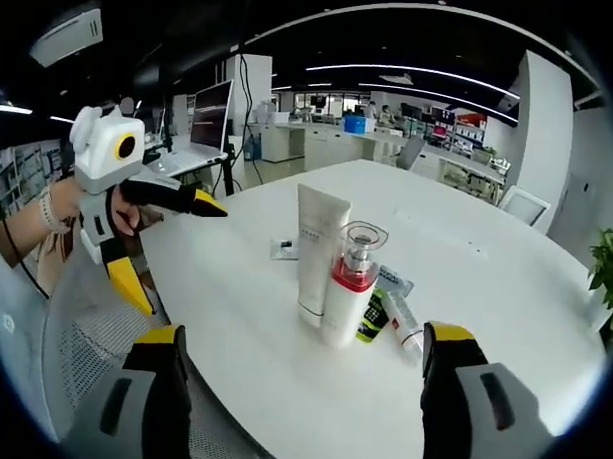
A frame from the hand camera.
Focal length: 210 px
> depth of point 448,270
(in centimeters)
~36.7 centimeters
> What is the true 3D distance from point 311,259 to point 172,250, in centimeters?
~35.3 centimeters
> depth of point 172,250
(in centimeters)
~39.9 centimeters
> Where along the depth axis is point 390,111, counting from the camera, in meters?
~4.669 meters
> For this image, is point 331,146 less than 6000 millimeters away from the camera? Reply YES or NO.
YES
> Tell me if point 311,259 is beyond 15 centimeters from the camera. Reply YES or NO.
YES
